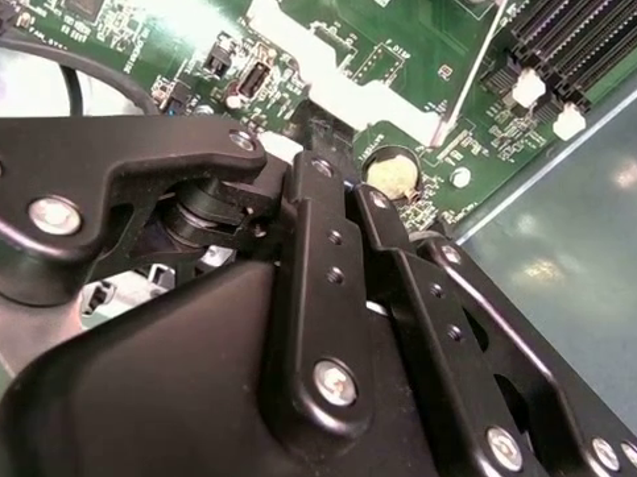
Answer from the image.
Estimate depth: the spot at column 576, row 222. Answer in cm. Around 18.7cm
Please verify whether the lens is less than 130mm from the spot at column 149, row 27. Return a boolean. False
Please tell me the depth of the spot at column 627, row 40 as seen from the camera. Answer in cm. Around 17.3cm
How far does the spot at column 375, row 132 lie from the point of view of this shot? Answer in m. Around 0.196m
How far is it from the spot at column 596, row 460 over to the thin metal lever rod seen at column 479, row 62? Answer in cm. Around 13.1cm
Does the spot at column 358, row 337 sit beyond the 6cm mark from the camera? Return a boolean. True
